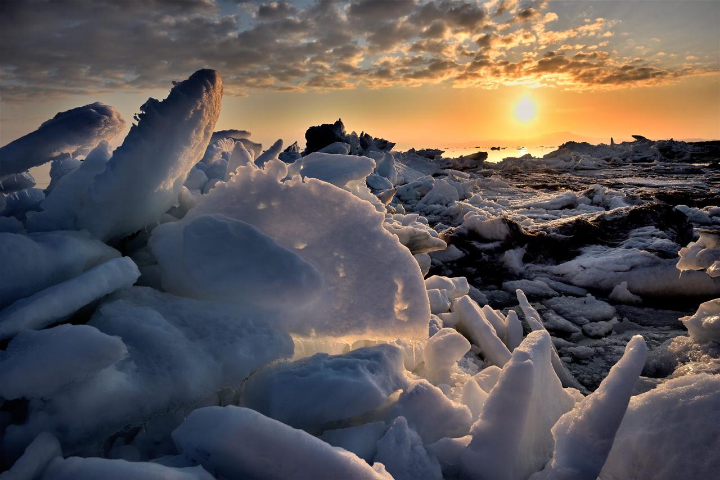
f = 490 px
Query: Can you estimate how far the surface at <391, 395> is from the ice chunk located at <154, 367>?
1) 86 centimeters 2) 173 centimeters
Result: 1
Query: how far away is the surface at <26, 363> from the tilted ice slab located at <332, 249>
1) 63 centimeters 2) 229 centimeters 3) 120 centimeters 4) 436 centimeters
Result: 3
Query: quick q: the tilted ice slab located at <332, 249> under 160 centimeters from the cam?
1) Yes 2) No
Result: 2
Query: Now find how far the surface at <169, 402> is from the surface at <409, 302>.
1) 108 centimeters 2) 54 centimeters 3) 76 centimeters
Result: 1
Query: The surface at <409, 302> vs the surface at <169, 402>: is the first one nearer the camera?
1) No 2) Yes
Result: 1
Query: Who's farther from the camera here, the surface at <26, 363> or the ice chunk located at <154, 367>?
1) the ice chunk located at <154, 367> 2) the surface at <26, 363>
Result: 1
Query: Can you tell if the surface at <391, 395> is more than 440 centimeters away from the camera?
1) No 2) Yes
Result: 1
